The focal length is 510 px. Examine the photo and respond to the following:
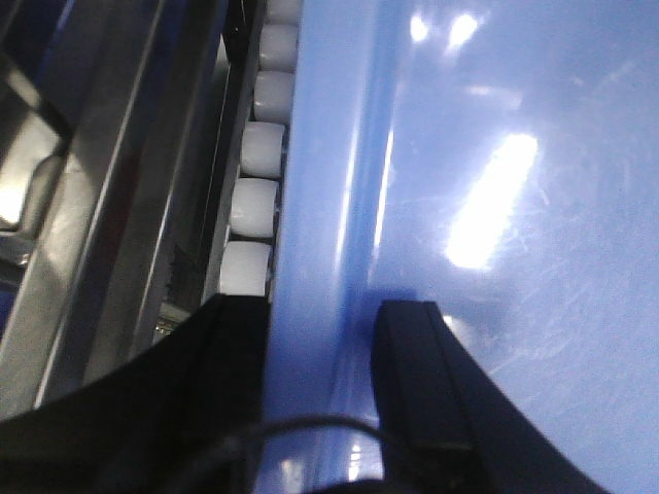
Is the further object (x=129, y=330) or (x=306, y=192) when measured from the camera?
(x=129, y=330)

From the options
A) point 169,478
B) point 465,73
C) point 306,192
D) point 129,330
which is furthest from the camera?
point 129,330

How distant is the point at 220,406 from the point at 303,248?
3.3 cm

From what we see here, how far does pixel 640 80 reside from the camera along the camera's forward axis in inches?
5.53

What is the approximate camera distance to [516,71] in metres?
0.14

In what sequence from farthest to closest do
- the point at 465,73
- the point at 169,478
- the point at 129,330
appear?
1. the point at 129,330
2. the point at 465,73
3. the point at 169,478

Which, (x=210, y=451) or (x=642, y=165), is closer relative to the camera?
(x=210, y=451)

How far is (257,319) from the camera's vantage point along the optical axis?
0.10m

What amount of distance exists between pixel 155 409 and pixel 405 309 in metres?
0.06

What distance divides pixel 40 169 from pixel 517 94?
214 mm

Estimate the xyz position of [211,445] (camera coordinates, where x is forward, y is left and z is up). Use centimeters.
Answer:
(7.0, 1.4, -3.0)

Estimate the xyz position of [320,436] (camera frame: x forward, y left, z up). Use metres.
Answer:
(0.109, -0.001, -0.046)

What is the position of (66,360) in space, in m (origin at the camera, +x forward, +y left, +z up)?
(0.208, 0.102, -0.056)

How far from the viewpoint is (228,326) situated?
0.324ft

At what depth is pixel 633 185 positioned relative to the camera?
0.466ft

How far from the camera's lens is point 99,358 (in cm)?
23.2

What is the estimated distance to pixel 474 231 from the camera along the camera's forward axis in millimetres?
139

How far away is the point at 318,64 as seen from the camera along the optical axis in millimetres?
94

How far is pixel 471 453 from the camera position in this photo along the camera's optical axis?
67 mm

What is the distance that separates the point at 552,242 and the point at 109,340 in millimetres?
195

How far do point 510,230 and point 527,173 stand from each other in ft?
0.05

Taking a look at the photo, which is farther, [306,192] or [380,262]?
[380,262]

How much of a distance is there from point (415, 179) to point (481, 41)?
0.131 feet
